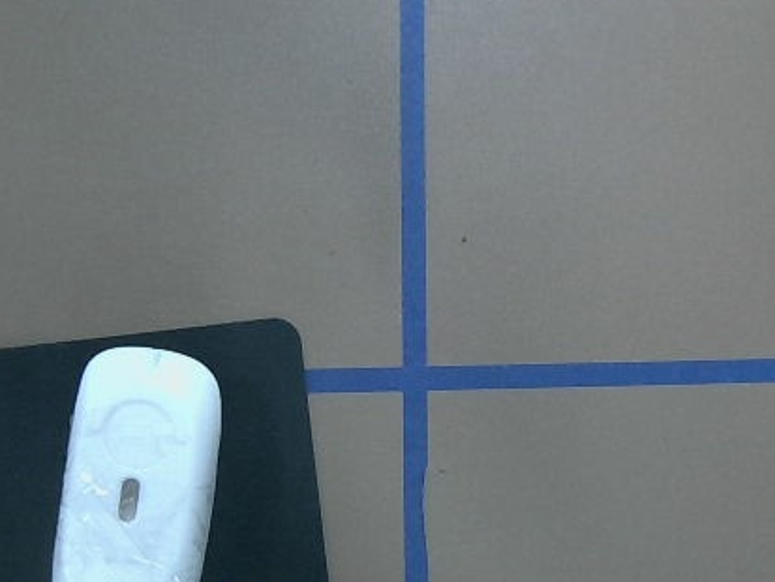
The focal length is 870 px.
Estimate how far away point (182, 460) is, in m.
0.317
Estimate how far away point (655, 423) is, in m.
0.365
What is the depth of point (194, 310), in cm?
34.9
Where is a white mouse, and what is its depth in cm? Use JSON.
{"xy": [136, 500], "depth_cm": 31.6}
